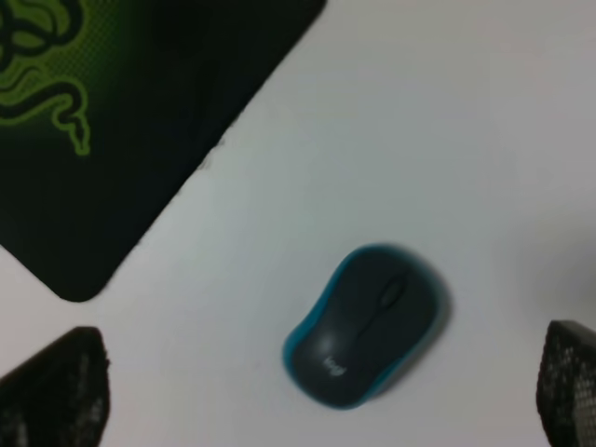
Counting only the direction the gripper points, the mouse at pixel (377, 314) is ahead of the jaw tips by 15.2 cm.
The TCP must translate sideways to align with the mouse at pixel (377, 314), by 3.8 cm right.
